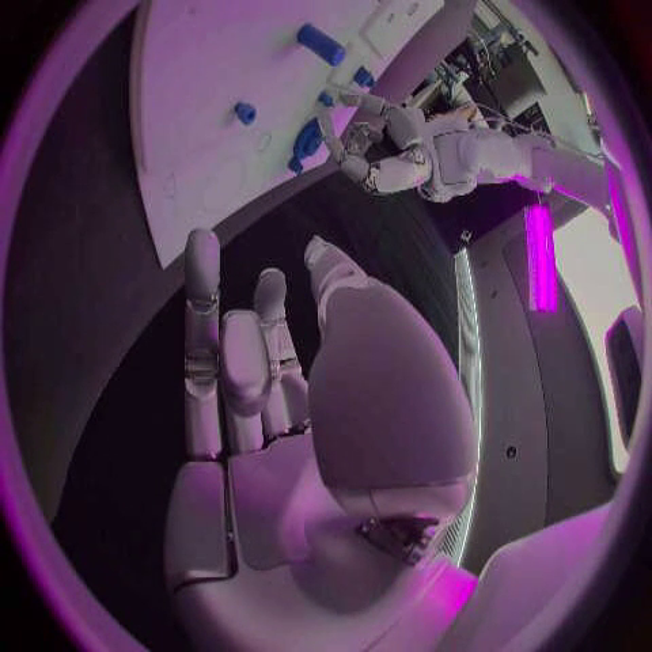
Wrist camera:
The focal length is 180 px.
The image puts point (303, 128) at a depth of 8 in.
Looking through the camera, point (273, 125) is about 6 in away.
Point (208, 203) is at a depth of 6 in.
Along the camera's viewing axis, point (283, 192) is 15 in out.
The direct distance between point (273, 125) and point (276, 170) works out to 3 in.
Point (159, 307) lies at roughly 8 in from the camera.
The distance from the camera to point (166, 237) is 5 in.
From where the picture was taken, point (276, 170) is about 9 in away.
